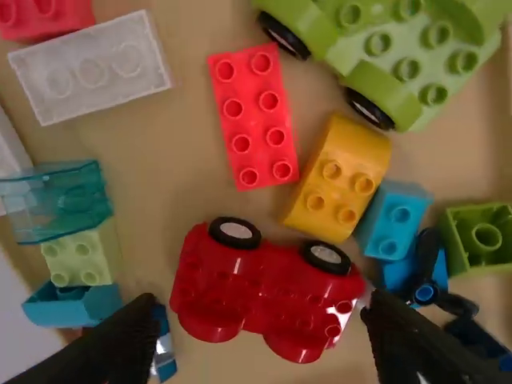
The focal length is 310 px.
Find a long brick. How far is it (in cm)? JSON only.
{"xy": [254, 120], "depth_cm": 14.4}
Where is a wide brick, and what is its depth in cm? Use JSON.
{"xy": [92, 67], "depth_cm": 13.7}
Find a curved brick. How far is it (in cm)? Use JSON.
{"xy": [336, 177], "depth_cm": 14.2}
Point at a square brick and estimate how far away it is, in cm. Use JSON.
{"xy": [81, 252], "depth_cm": 16.0}
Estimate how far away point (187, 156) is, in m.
0.161
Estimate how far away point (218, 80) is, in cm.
13.7
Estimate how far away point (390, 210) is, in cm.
14.0
